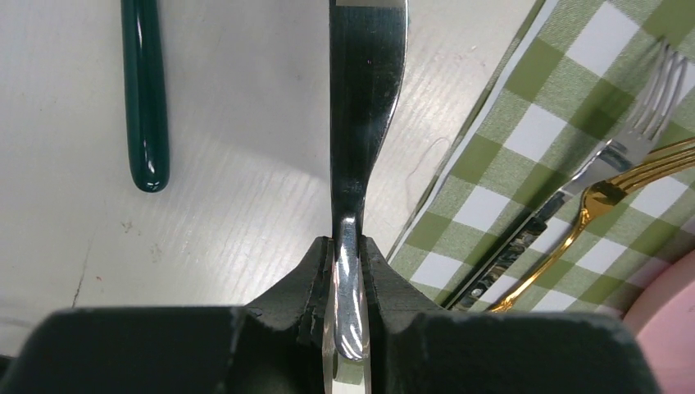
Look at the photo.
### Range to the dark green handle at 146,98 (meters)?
0.141

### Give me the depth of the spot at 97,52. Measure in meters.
0.139

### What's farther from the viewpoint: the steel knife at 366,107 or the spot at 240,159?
spot at 240,159

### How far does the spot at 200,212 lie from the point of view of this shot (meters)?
0.180

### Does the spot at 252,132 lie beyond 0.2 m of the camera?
Nope

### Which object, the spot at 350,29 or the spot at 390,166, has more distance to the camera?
spot at 390,166

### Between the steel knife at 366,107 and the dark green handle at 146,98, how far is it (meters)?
0.090

